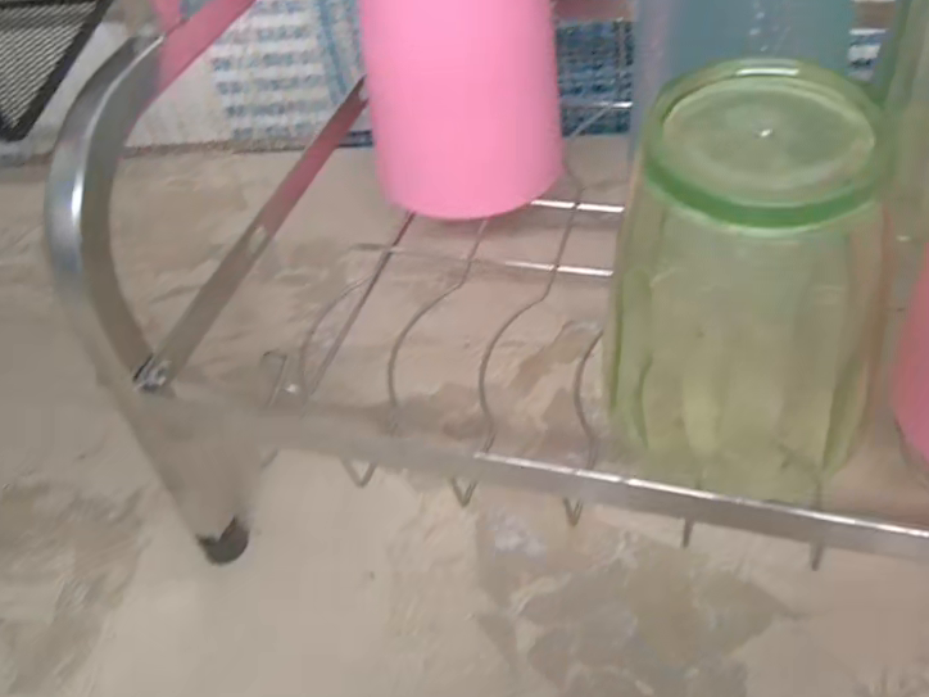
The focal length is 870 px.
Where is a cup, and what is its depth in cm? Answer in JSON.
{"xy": [457, 16], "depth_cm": 29.7}
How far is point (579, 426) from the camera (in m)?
0.339
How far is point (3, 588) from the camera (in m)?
0.314
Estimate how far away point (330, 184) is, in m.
0.471
